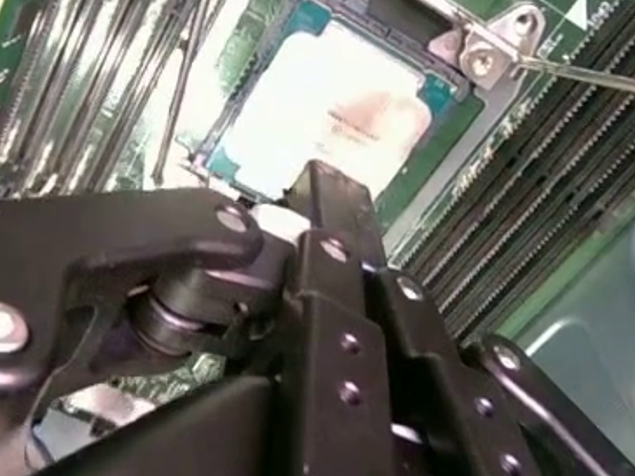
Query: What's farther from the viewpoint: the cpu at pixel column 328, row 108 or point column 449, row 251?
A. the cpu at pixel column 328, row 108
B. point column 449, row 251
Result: B.
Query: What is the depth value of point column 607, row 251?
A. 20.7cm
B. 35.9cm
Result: A.
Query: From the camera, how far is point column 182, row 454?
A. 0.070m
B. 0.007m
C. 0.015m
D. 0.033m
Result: A.
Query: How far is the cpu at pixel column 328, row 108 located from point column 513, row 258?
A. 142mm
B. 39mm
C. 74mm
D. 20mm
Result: C.
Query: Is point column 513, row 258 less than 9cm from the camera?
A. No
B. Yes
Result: A.
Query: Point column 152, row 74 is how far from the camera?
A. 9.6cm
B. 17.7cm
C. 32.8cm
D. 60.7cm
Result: B.
